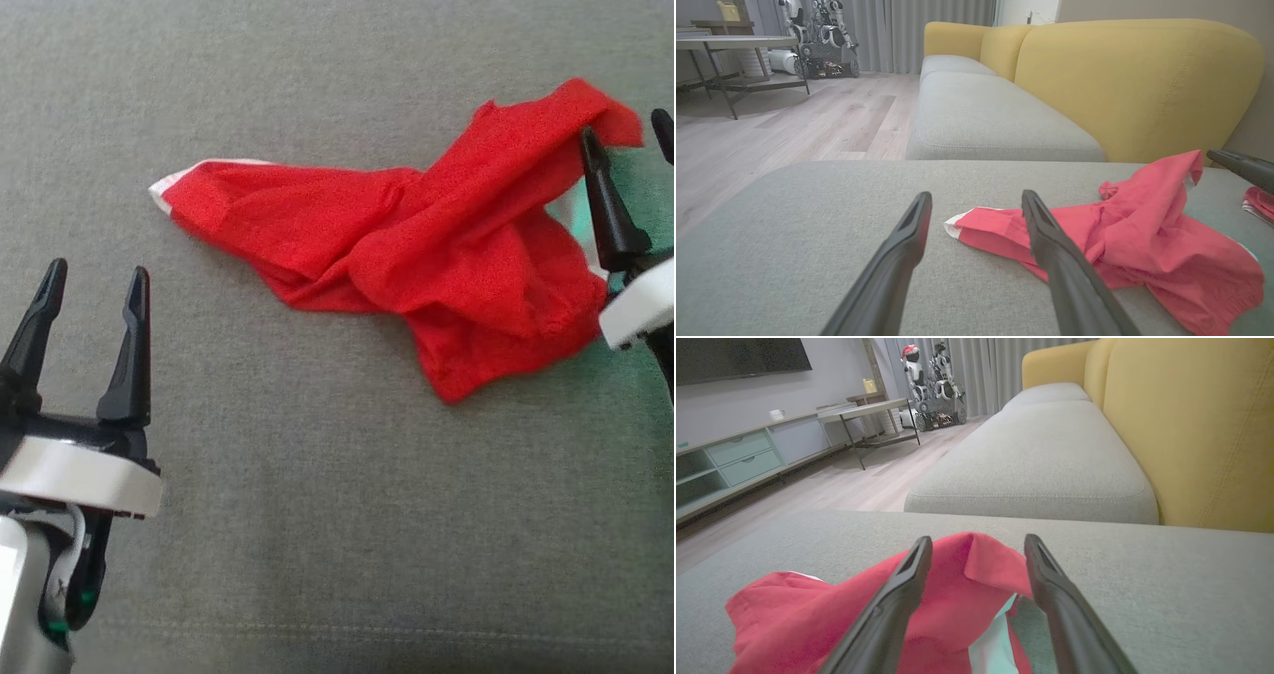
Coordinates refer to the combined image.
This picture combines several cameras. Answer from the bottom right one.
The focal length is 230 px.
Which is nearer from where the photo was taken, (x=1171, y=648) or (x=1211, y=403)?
(x=1171, y=648)

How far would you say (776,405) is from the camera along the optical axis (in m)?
2.106

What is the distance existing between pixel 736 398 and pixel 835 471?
3.135ft

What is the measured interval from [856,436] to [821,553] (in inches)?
110.84

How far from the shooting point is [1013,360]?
3051 mm

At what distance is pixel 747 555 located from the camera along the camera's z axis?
354mm

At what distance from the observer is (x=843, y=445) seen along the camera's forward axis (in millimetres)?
2706

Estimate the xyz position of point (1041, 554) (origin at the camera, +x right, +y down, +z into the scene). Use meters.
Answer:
(0.027, 0.012, 0.094)

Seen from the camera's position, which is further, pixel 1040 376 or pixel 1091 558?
pixel 1040 376

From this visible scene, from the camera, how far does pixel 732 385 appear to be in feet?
5.806

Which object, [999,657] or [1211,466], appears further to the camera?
[1211,466]

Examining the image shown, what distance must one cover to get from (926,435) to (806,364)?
1.374 metres

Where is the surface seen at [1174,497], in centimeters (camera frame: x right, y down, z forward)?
(35.5, -4.8, 39.9)

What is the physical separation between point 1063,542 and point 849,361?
372.2 centimetres

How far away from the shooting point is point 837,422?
2370mm

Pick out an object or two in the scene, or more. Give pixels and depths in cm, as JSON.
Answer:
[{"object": "garment", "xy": [975, 571], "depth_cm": 12.2}]

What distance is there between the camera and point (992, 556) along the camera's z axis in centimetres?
12.2

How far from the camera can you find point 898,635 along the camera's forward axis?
0.235 feet
